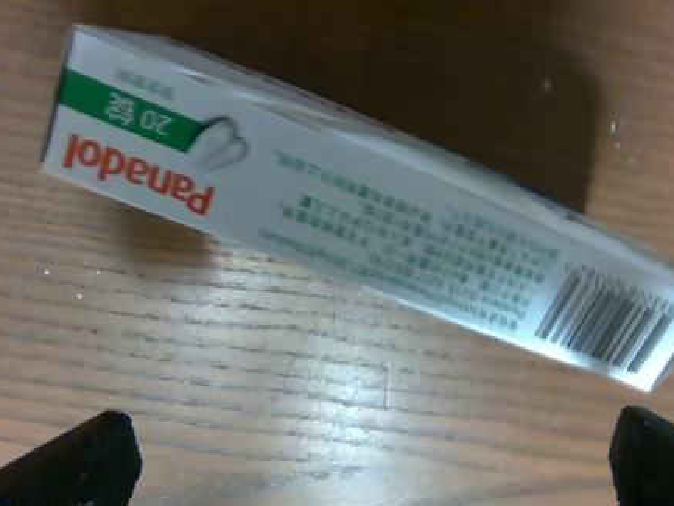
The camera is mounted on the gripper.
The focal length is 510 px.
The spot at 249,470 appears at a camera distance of 16.4 cm.
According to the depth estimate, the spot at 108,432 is 8.8 cm from the camera.
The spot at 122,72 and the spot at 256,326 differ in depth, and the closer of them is the spot at 122,72.
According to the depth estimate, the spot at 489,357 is 15.6 cm from the camera.
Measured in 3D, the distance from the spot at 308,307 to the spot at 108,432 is 6.8 cm.
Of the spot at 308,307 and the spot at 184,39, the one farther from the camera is the spot at 308,307.
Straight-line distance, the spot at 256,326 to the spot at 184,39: 7.7 cm.
